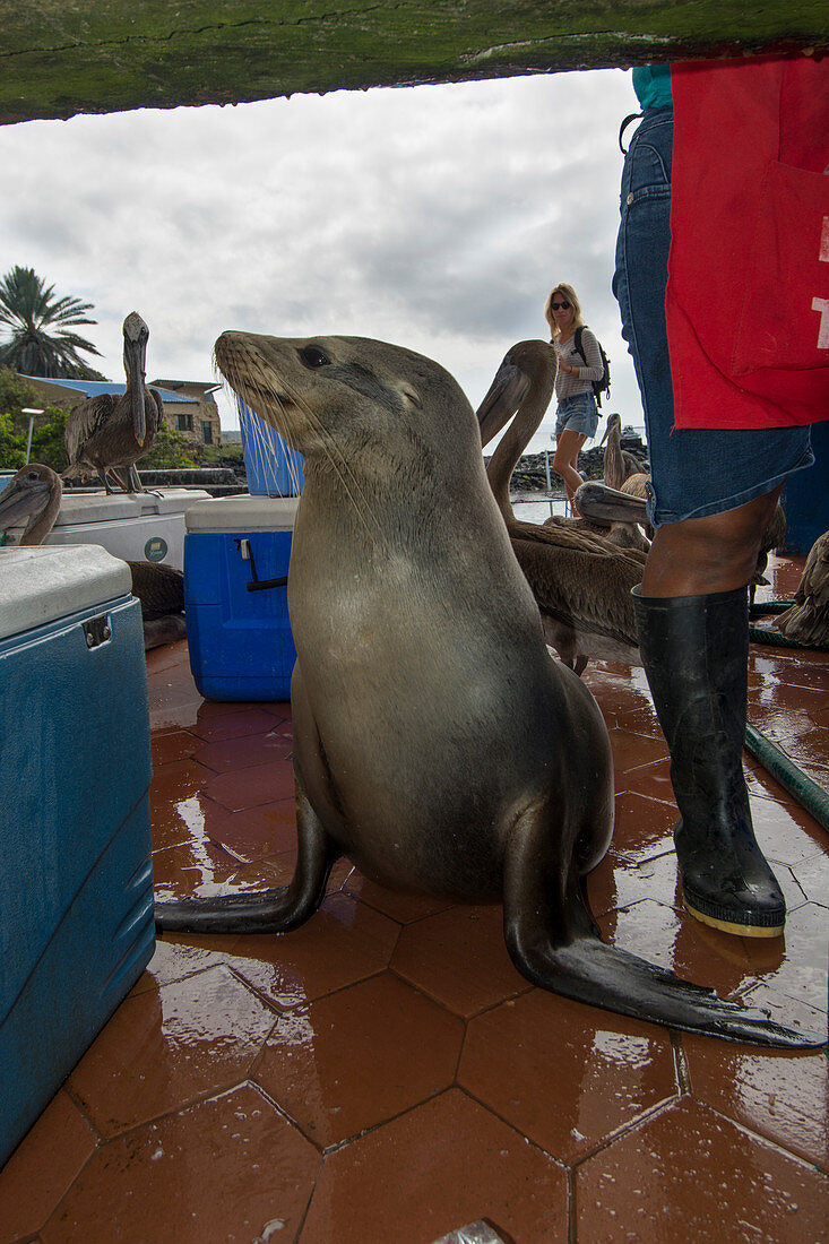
[request] What is the direct line distance between the blue and white cooler at (239, 596) and the black rubber boot at (708, 757), in cm? Roughly is fine.
[reply] 124
[request] distance from the cooler lid at (124, 504) to the sea lion at (434, 685), in cm? Roughly is fine.
[reply] 269
[request] Between the cooler lid at (124, 504) and the denim shorts at (640, 299), which is nearer the lens?
[reply] denim shorts
[request] Let me know the depth of the blue and white cooler at (239, 596). Answer in cm. Roughly is fine.
[reply] 212
[request] Say which is nearer to the lens: the sea lion or the black rubber boot at (708, 757).
[reply] sea lion
[request] The sea lion — how wide is it in reality, in cm? Roughly is fine.
[reply] 47
